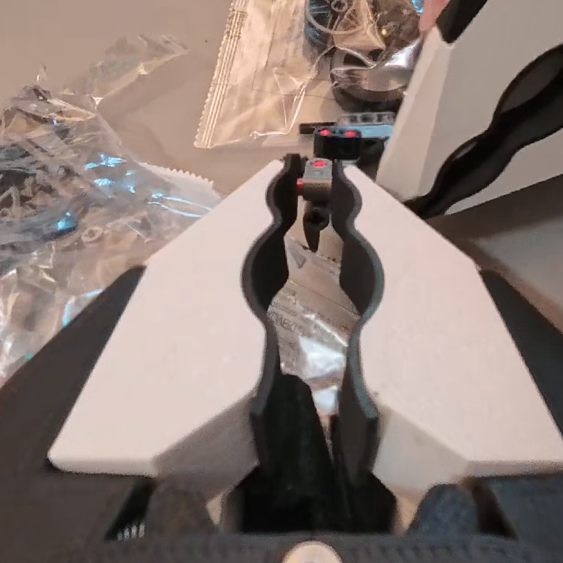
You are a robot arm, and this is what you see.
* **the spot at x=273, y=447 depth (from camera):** 16.6 cm.
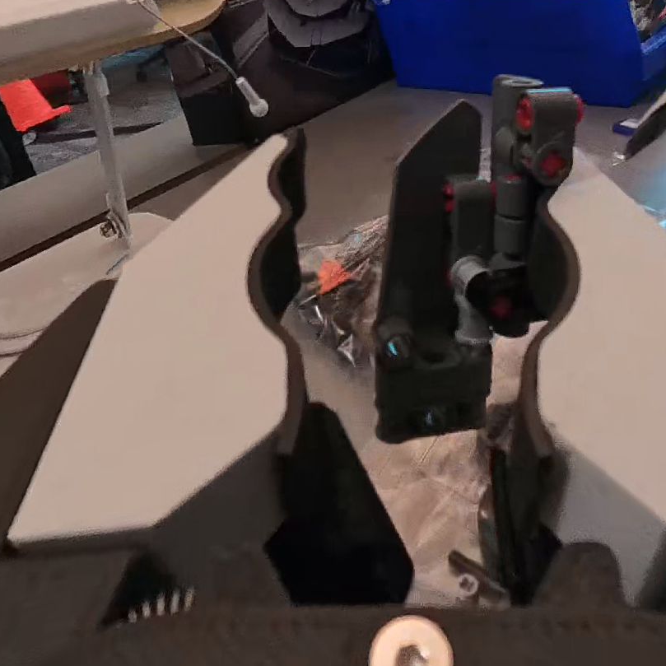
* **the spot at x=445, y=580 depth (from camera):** 24.0 cm.
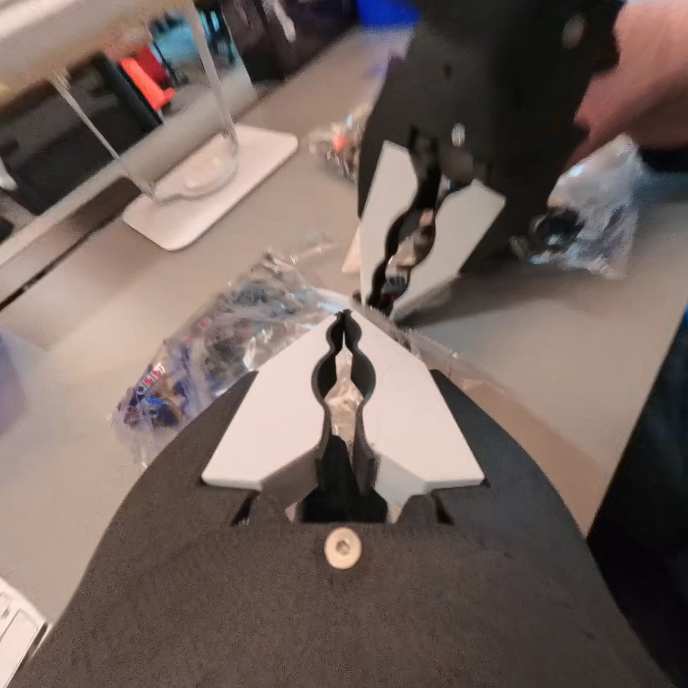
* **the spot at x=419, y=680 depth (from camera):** 3.7 cm.
